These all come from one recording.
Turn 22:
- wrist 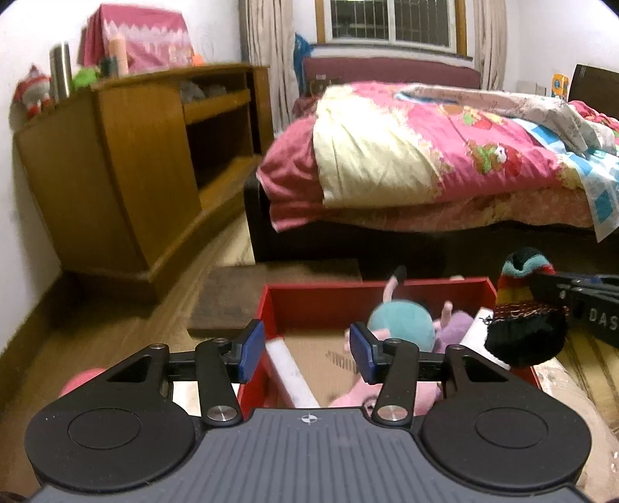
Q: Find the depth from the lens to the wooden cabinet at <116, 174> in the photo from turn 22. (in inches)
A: 20.7in or so.
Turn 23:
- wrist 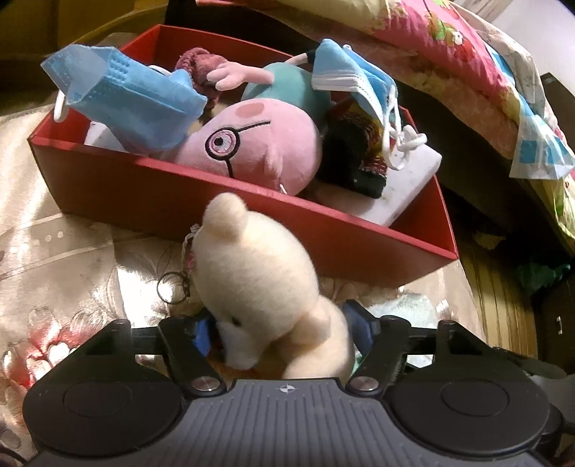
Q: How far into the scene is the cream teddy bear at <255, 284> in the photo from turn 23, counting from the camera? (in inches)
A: Depth: 3.8in.
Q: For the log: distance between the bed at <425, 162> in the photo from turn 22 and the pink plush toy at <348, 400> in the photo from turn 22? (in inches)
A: About 13.5in.
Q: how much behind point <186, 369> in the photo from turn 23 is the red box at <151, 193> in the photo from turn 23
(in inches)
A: The red box at <151, 193> in the photo from turn 23 is 2.3in farther back.
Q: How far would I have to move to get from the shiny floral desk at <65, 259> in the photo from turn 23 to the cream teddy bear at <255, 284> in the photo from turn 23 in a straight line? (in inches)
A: Around 5.2in, point to point.
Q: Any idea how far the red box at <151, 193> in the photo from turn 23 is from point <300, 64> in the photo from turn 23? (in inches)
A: Around 7.1in.
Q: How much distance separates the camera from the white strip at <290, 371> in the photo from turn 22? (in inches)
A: Roughly 9.8in from the viewpoint.
